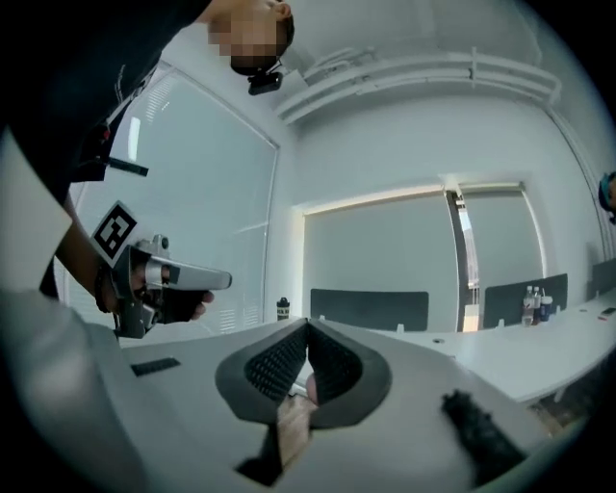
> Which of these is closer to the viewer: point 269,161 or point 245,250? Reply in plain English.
Looking at point 269,161 and point 245,250, what sits nearer the lens is point 245,250.
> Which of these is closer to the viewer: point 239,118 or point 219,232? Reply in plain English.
Looking at point 239,118 and point 219,232, what sits nearer the lens is point 219,232.
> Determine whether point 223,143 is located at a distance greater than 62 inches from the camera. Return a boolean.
False
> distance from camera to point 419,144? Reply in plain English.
The camera's distance to point 419,144 comes out to 35.5 inches.
